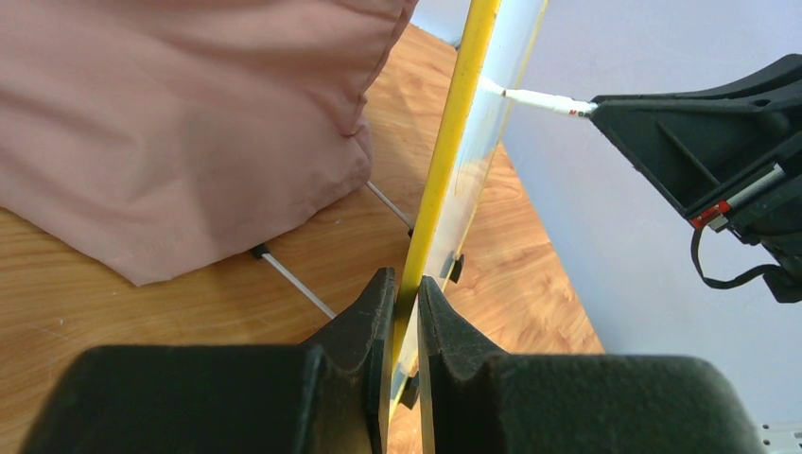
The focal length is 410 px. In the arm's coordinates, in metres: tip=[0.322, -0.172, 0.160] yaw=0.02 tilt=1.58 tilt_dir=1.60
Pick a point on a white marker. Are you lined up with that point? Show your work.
White marker: at (561, 104)
Going straight down, the gripper lands at: (224, 383)
Offset right in the image ≈ 0.065 m
Offset up in the image ≈ 0.126 m
Image right, in the arm's axes = (cos(yaw), sin(yaw)) = (cos(0.02), sin(0.02)) = (1.000, 0.020)
Image up, in the arm's axes = (-sin(yaw), cos(yaw)) = (-0.020, 1.000)
Move = offset right · image right + offset up · image up = 0.065 · (1.000, 0.020) + 0.126 · (-0.020, 1.000) = (0.062, 0.127) m
Target = tip + move = (0.322, -0.172) + (0.062, 0.127) = (0.384, -0.045) m
Distance to move = √(0.062² + 0.127²) = 0.141 m
Lined up (within 0.02 m)? 0.141 ≥ 0.02, so no
